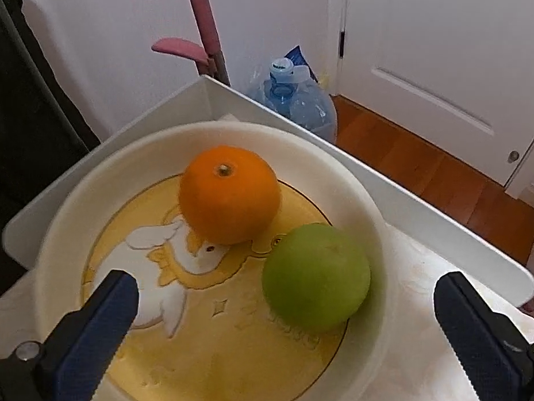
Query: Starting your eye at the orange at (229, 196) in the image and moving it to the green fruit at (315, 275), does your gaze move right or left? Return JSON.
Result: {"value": "right"}
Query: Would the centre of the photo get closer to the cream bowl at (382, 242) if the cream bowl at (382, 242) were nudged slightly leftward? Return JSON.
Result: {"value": "yes"}
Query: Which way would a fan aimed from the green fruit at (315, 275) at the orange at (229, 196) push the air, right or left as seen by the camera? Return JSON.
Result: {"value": "left"}
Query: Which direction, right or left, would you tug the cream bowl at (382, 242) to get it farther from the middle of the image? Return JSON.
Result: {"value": "right"}
